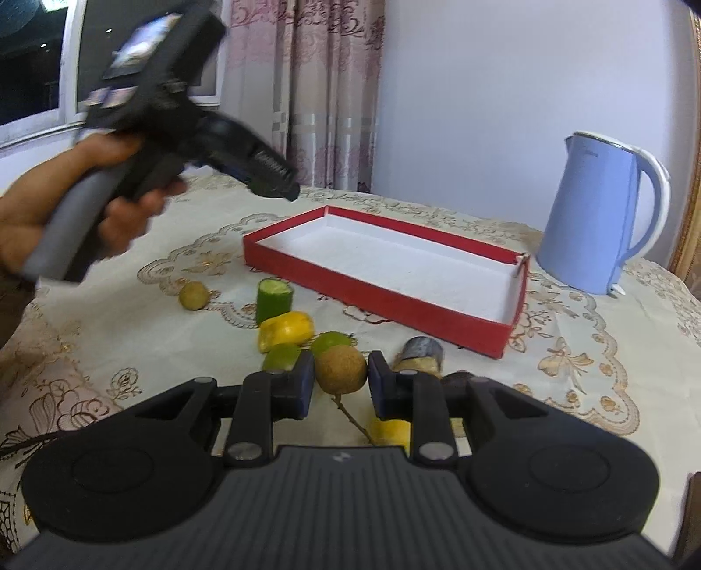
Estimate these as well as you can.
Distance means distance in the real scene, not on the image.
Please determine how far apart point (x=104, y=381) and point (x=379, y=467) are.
about 25.2 centimeters
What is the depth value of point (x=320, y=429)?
about 19.9 centimeters
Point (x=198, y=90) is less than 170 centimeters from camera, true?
yep
